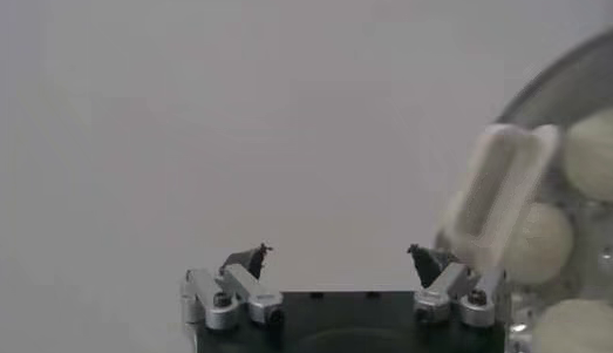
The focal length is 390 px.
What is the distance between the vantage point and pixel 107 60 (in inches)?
21.27

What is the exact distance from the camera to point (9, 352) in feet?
1.820

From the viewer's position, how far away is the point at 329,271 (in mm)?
578

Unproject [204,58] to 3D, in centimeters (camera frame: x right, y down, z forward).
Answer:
(-14.5, -16.9, 54.9)

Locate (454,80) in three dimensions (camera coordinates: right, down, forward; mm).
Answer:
(223, -145, 569)

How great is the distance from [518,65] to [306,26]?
0.330 meters

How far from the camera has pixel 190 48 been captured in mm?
547

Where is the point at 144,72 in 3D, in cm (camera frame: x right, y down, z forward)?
(-22.8, -14.7, 54.5)

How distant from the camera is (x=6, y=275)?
1.797 ft

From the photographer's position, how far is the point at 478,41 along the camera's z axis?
1.863ft

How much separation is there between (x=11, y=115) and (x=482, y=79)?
0.677 m

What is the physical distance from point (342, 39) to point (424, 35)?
124mm

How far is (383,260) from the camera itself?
0.582 meters

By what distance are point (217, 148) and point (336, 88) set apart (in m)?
0.194

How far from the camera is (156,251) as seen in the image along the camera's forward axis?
0.561 meters

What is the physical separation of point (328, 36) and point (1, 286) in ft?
1.897

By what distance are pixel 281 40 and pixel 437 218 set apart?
35.2 cm

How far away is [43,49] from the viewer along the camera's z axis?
0.533m
